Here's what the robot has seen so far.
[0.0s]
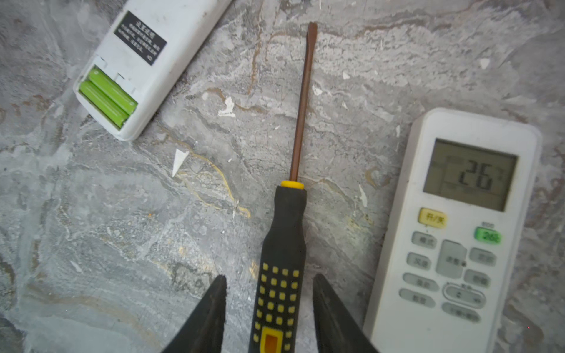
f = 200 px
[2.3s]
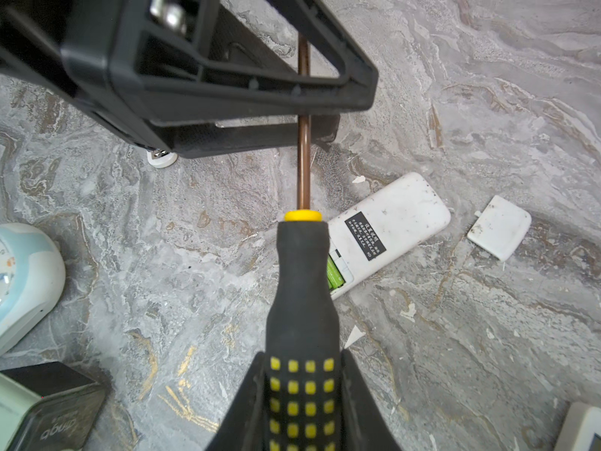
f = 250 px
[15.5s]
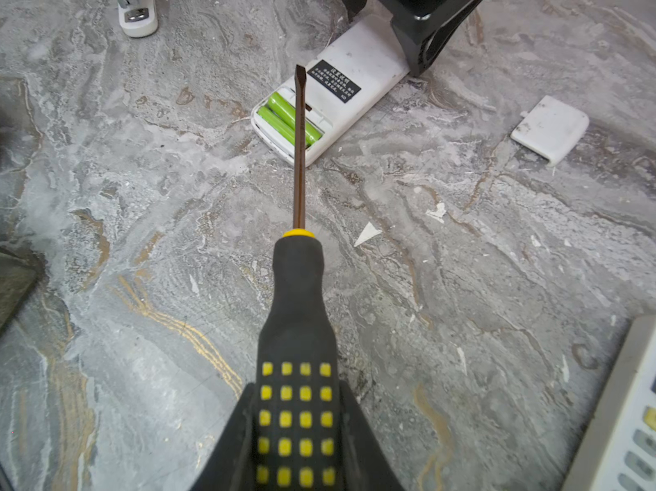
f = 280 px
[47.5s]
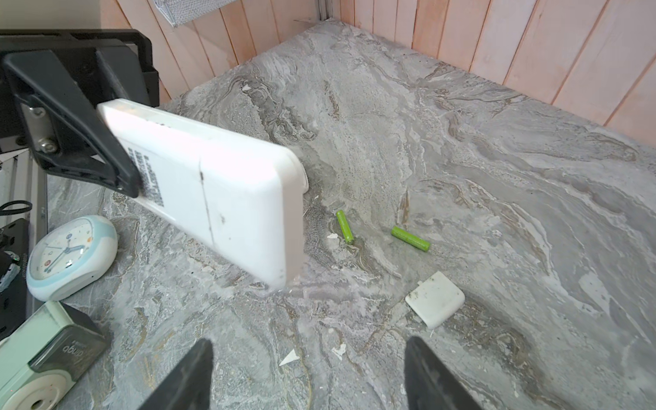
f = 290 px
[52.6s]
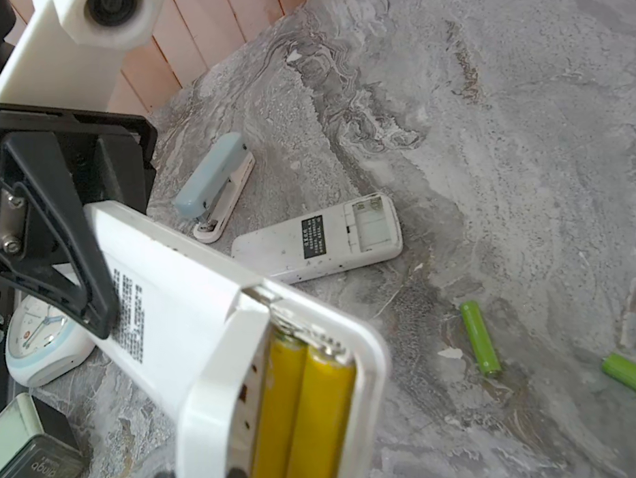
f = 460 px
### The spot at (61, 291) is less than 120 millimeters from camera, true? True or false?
false

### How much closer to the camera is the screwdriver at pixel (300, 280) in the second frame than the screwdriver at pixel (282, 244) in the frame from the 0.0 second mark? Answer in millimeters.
27 millimeters

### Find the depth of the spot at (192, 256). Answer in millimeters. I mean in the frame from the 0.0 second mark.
136 millimeters

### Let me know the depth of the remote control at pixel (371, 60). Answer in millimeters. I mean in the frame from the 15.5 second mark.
206 millimeters

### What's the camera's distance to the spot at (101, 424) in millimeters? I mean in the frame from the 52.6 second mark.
344 millimeters

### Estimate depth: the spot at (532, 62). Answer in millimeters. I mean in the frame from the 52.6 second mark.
430 millimeters

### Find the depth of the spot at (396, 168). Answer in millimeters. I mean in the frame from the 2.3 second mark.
245 millimeters

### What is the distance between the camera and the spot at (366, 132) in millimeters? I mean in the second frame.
259 millimeters

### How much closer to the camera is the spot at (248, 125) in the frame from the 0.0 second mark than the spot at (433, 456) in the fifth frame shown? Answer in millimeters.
145 millimeters

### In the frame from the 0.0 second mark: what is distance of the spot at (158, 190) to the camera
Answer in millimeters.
141 millimeters

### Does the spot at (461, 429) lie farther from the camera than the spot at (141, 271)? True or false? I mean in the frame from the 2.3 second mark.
false

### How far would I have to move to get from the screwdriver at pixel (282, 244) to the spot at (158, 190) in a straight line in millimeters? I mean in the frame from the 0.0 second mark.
96 millimeters

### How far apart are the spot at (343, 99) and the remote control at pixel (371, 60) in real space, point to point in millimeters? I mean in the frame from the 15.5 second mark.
41 millimeters

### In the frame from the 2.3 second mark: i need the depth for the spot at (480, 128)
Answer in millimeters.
249 millimeters

